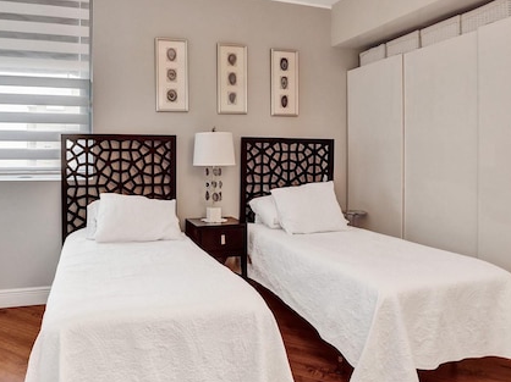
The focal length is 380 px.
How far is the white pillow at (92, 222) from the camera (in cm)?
282.2
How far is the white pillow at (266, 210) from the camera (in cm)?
318.2
